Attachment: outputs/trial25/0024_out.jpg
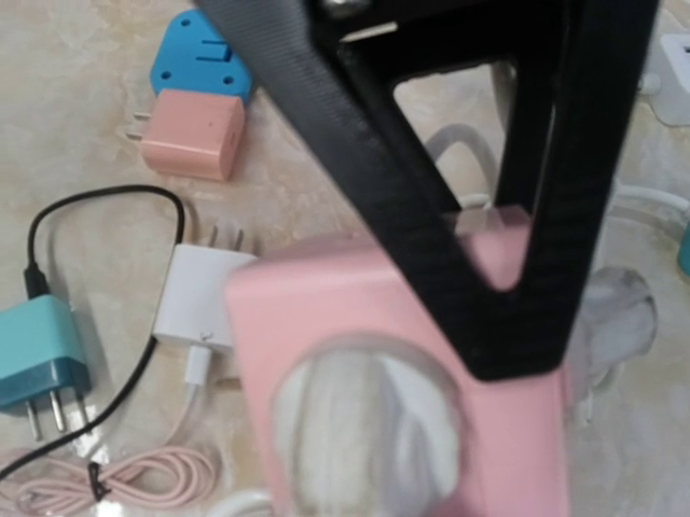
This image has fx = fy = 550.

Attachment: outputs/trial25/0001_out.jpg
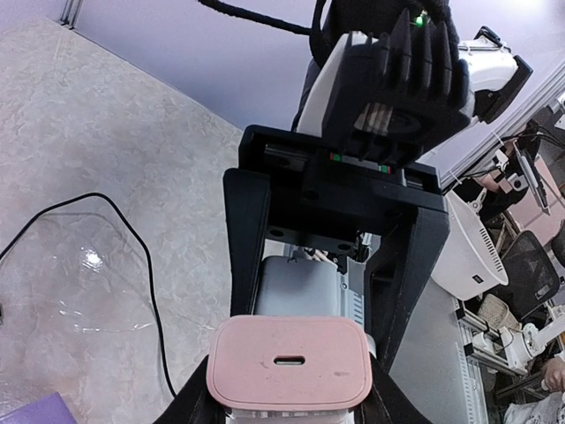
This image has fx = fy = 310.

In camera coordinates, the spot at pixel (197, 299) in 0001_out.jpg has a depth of 34.9 cm.
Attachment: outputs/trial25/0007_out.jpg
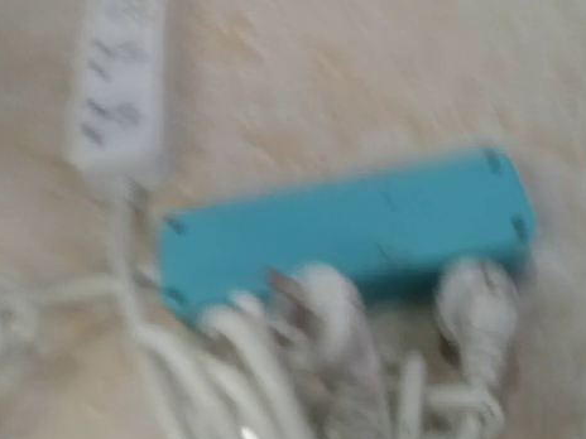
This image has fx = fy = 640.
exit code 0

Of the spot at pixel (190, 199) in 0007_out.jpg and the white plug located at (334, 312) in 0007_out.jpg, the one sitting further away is the spot at pixel (190, 199) in 0007_out.jpg.
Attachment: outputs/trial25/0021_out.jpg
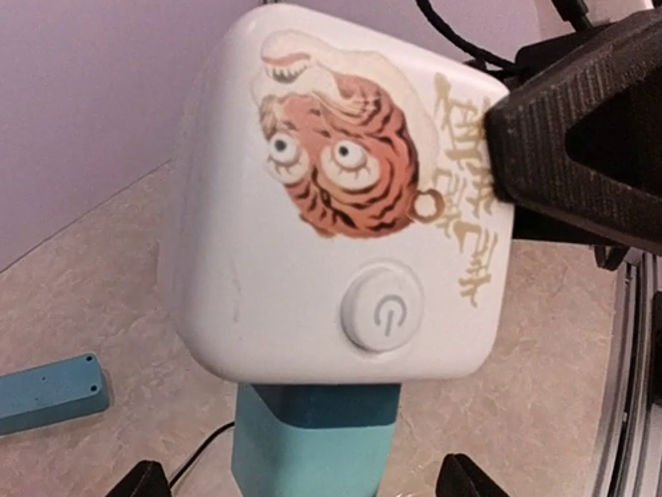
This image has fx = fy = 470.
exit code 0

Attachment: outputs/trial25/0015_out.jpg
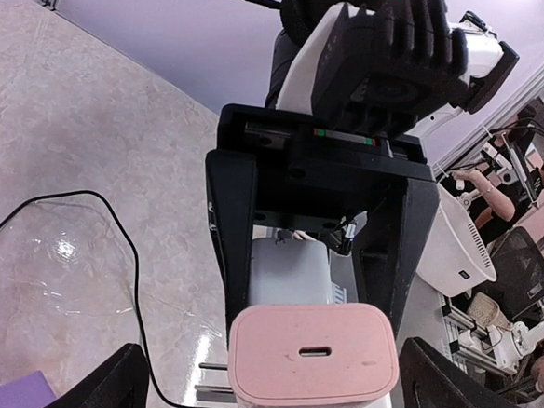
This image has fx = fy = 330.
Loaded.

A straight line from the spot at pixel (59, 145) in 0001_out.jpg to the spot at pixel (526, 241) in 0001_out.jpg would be 202.4 cm long.
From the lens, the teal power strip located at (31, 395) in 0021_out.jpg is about 35.6 cm away.
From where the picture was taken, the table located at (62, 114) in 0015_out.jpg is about 40.0 cm away.
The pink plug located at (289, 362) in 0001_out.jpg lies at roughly 7.6 cm from the camera.
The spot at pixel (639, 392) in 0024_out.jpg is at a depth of 24.9 cm.
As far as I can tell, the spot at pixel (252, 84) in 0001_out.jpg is 63.7 cm from the camera.
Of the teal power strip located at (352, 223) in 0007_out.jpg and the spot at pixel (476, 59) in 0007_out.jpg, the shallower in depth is the teal power strip located at (352, 223) in 0007_out.jpg.
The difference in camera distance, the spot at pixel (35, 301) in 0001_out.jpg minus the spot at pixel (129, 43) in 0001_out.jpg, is -37.3 cm.
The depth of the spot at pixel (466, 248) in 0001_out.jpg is 66.8 cm.
